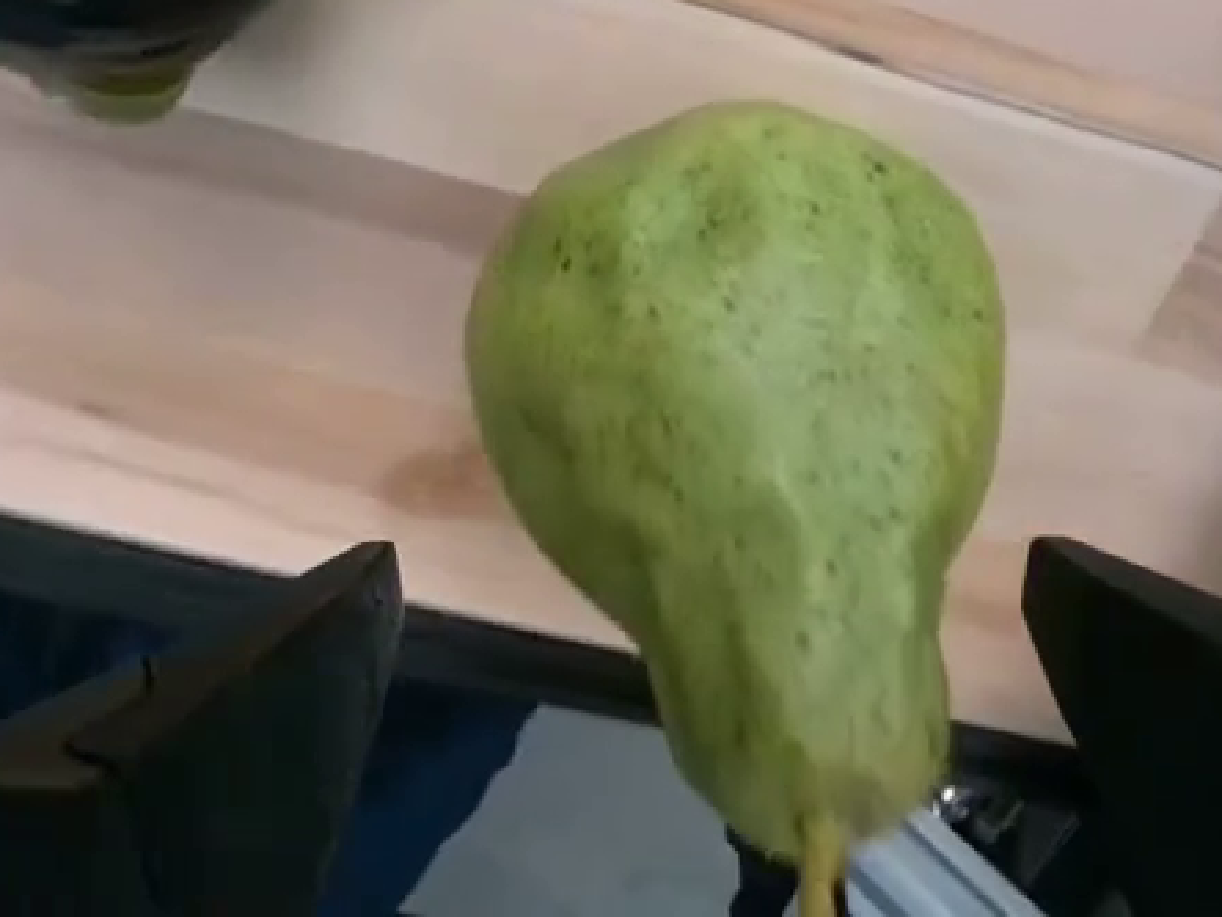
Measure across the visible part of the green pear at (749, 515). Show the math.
Real size ≈ 5.9 cm
Opposite edges: (592, 600), (1002, 379)
Apparent size = √((1002 − 592)² + (600 − 379)²) = 466 px
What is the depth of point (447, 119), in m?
0.152
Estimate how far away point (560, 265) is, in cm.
10.8
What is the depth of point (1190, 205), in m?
0.159
